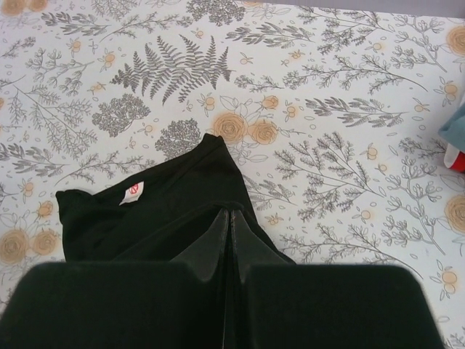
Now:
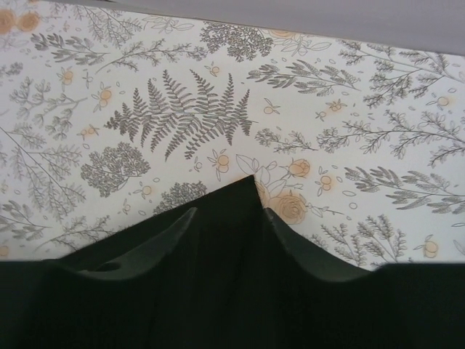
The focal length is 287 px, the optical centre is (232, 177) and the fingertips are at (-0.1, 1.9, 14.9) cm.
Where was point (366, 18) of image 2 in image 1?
out of view
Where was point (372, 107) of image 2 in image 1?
[324, 54]
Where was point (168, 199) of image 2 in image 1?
[167, 134]
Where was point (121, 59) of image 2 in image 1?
[121, 29]
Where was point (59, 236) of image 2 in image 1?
[77, 171]
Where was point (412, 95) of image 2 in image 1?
[354, 43]
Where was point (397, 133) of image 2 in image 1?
[343, 71]
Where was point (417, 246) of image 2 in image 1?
[362, 152]
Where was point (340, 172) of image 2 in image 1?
[302, 103]
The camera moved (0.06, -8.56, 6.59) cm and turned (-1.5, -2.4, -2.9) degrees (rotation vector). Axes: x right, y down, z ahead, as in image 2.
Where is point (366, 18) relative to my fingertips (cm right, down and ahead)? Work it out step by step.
In image 1: out of view, so can't triangulate
Depth by eye ≈ 27.3 cm
Right of the camera ≈ 12.9 cm
Down from the camera ≈ -15.4 cm
From the fingertips = (right, down, depth) − fingertips = (12.9, -15.4, 27.3) − (-0.1, 1.9, 14.9) = (13.0, -17.3, 12.4) cm
Would the fingertips close on that exact spot? no
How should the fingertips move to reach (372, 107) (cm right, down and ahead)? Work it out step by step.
In image 1: (324, 54)
Lens distortion: small
Without the rotation = (324, 54) rotated by (1.5, 2.4, 2.9) degrees = (345, 48)
Disparity in y = 48 − 107 = -59 px
Pixels from centre = 48 − 177 = -129 px
Depth = (focal length × move down − pixels from centre × move ahead) / disparity = (287 × (-8.56) − (-129) × 6.59) / (-59) = (-2456.72 − (-850.11)) / (-59) = -1606.61 / (-59) = 27.2 cm
Right of the camera = (x − centre x) × depth / focal length = (372 − 232) × 27.2 / 287 = 13.3 cm
Down from the camera = (y − centre y) × depth / focal length = (107 − 177) × 27.2 / 287 = -6.6 cm
From the fingertips = (right, down, depth) − fingertips = (13.3, -6.6, 27.2) − (-0.1, 1.9, 14.9) = (13.4, -8.5, 12.3) cm
Would the fingertips close on that exact spot? no
